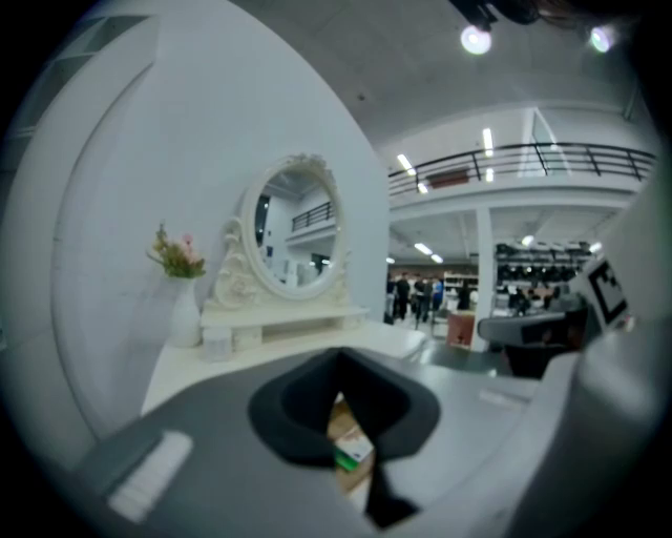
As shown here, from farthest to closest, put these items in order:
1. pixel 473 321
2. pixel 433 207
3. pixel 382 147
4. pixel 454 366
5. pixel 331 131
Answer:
pixel 382 147 > pixel 433 207 > pixel 473 321 > pixel 454 366 > pixel 331 131

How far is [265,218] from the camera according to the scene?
0.594 m

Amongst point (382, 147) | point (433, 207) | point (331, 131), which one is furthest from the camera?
point (382, 147)

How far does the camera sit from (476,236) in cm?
333.8

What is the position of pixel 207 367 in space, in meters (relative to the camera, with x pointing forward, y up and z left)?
(0.285, -0.236, 0.312)

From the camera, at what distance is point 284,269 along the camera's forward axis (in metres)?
0.656

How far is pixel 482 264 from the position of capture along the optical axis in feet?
6.238

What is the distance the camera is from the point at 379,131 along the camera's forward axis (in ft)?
10.553

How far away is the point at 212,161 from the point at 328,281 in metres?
0.708

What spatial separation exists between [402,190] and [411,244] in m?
2.108

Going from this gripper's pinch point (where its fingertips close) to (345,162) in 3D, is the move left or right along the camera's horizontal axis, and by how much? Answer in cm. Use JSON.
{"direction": "right", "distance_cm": 5.9}

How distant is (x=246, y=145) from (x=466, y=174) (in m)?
3.507

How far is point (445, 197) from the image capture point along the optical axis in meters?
2.371

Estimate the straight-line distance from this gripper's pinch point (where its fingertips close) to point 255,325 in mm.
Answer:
429

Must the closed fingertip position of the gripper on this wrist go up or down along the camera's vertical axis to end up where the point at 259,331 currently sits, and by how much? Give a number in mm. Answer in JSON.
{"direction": "down", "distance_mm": 142}

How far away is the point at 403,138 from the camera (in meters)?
3.195

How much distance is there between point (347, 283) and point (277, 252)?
1.346ft

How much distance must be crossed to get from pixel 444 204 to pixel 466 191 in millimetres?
460

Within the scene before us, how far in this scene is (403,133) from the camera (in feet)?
10.101

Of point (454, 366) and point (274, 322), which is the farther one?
point (454, 366)

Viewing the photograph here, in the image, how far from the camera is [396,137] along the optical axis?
3233 millimetres

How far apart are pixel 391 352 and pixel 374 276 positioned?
26.83 inches

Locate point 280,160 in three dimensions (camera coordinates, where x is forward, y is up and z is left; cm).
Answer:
(57.7, 47.2, 23.4)

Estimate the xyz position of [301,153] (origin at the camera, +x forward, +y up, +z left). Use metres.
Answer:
(0.625, 0.538, 0.155)

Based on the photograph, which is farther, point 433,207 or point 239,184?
point 433,207

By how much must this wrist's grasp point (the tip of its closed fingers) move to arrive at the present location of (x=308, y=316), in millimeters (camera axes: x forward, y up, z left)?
(478, -125, 113)

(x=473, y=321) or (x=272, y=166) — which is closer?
(x=272, y=166)
